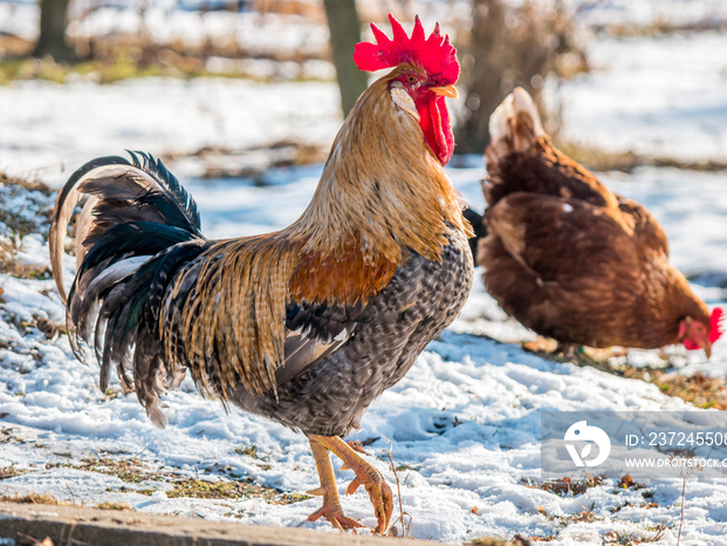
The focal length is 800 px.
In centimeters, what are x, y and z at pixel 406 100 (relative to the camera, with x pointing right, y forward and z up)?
(19, 356, 76)

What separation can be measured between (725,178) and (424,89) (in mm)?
10151

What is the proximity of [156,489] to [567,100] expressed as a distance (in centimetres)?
1286

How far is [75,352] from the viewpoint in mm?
4138

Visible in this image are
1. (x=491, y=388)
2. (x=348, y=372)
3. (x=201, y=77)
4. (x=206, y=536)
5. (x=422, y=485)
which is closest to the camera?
(x=206, y=536)

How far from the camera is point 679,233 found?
32.4 feet

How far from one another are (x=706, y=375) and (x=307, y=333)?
4.34 metres

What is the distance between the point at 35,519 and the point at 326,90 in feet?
48.3

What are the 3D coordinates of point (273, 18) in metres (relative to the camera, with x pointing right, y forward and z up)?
(-2.49, 22.18, 7.02)

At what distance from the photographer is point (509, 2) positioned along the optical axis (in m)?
11.2

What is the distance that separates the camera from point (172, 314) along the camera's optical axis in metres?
3.90

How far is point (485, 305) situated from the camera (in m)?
8.01

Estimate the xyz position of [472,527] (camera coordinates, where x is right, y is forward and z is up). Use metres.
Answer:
(0.50, 3.68, -1.16)

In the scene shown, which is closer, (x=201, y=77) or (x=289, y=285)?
(x=289, y=285)

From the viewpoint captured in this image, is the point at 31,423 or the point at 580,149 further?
the point at 580,149

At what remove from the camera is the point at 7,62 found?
1563 centimetres

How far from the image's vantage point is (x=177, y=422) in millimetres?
4681

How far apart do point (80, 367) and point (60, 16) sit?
44.6ft

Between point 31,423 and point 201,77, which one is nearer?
point 31,423

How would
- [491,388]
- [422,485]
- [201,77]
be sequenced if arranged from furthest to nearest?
1. [201,77]
2. [491,388]
3. [422,485]

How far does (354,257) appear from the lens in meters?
3.49

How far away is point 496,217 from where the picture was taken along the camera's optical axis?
6432mm

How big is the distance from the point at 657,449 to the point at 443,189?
92.6 inches
